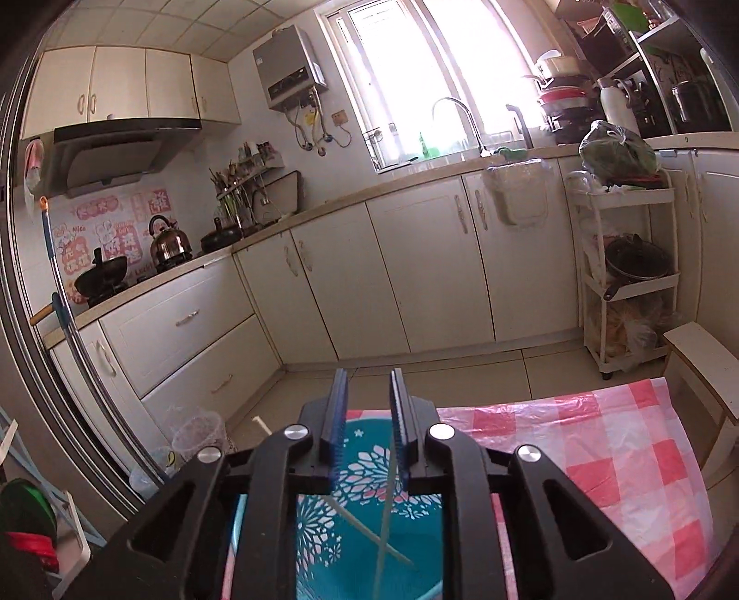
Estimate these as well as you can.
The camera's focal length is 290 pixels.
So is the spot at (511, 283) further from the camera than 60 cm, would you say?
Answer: Yes.
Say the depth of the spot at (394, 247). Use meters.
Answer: Roughly 1.067 m.
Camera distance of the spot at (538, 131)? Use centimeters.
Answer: Roughly 111.8 cm.
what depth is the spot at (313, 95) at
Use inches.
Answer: Roughly 51.9 in.
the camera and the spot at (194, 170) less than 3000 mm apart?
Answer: Yes.
